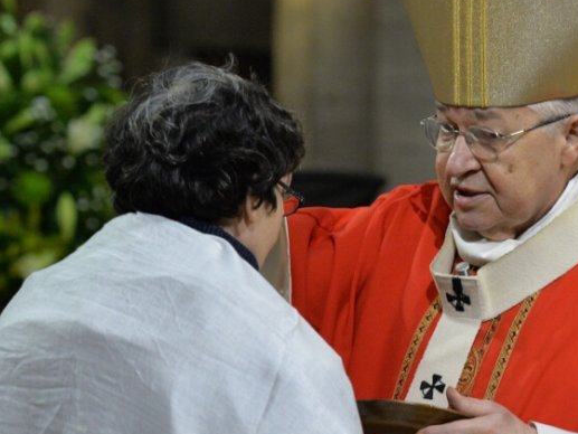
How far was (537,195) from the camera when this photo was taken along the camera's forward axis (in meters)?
2.92

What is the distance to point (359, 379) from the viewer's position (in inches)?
123

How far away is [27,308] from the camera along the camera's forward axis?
225cm

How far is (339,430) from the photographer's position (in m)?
2.18

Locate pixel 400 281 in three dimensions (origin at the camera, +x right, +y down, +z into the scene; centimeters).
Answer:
(18, 10, 314)

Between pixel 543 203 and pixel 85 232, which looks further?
pixel 85 232

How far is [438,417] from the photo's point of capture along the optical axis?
2.57 meters

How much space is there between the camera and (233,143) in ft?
7.63

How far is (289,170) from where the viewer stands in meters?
2.40

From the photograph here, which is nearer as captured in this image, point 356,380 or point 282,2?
point 356,380

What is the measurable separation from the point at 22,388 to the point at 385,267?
104cm

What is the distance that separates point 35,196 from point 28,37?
1.80 ft

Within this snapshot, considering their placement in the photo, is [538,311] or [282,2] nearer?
[538,311]

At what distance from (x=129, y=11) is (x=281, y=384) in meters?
11.2

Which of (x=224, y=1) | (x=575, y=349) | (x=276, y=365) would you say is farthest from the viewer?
(x=224, y=1)

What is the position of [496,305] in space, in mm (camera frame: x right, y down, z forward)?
(319, 136, 2970)

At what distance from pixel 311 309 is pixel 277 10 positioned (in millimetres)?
8453

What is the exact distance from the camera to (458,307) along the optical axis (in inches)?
118

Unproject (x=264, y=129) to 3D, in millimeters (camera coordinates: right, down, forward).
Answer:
(-30, -106, 2351)

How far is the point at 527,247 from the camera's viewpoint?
2.95 m

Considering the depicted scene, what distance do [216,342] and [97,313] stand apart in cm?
14

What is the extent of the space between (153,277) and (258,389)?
179 millimetres

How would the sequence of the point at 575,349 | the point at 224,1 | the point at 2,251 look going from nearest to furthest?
1. the point at 575,349
2. the point at 2,251
3. the point at 224,1
